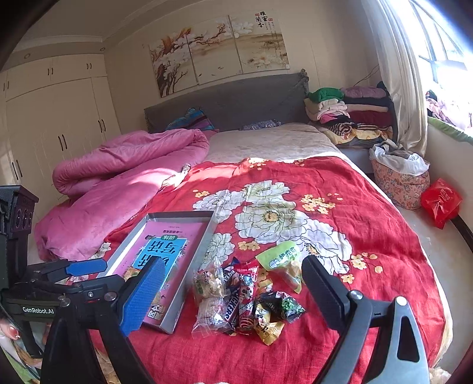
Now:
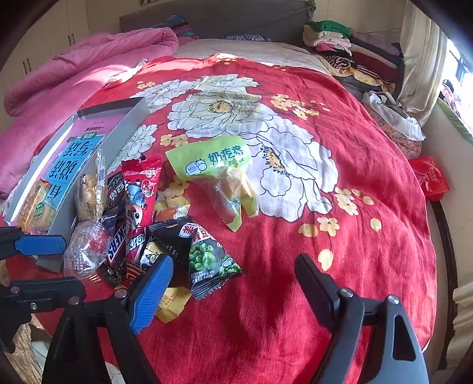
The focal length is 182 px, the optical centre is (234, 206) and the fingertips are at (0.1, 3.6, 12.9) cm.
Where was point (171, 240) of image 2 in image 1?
[271, 300]
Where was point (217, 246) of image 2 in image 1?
[293, 300]
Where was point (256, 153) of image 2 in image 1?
[302, 248]
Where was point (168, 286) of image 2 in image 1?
[272, 322]
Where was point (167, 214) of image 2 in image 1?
[263, 289]
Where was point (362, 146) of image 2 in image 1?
[365, 222]
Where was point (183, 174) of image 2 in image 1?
[268, 267]
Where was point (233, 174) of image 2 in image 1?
[295, 264]
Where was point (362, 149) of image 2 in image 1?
[365, 224]
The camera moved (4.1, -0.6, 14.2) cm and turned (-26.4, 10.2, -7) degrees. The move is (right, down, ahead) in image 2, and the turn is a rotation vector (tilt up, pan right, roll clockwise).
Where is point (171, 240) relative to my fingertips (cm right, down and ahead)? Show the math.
Match in image 1: (271, 300)
Lens distortion: too large to triangulate
Depth ≈ 12.0 cm
Right of the camera ≈ -4.4 cm
Down from the camera ≈ 2.4 cm
From the fingertips = (right, down, depth) - fingertips = (-4.4, 2.4, 12.0) - (0.1, 3.6, 12.9) = (-4.5, -1.2, -0.9) cm
If I closed now, would that point be between the fingertips? maybe
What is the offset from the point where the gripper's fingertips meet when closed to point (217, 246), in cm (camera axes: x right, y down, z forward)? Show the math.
Match in image 1: (293, 300)
Lens distortion: too large to triangulate
Depth ≈ 12.5 cm
Right of the camera = (x - centre x) · depth / focal length = (217 - 234) · 12.5 / 182 = -1.2 cm
Down from the camera = (y - centre y) · depth / focal length = (246 - 206) · 12.5 / 182 = 2.7 cm
From the fingertips = (right, down, depth) - fingertips = (-1.2, 2.7, 12.5) - (0.1, 3.6, 12.9) = (-1.3, -0.9, -0.4) cm
If I closed now, would that point be between the fingertips? yes
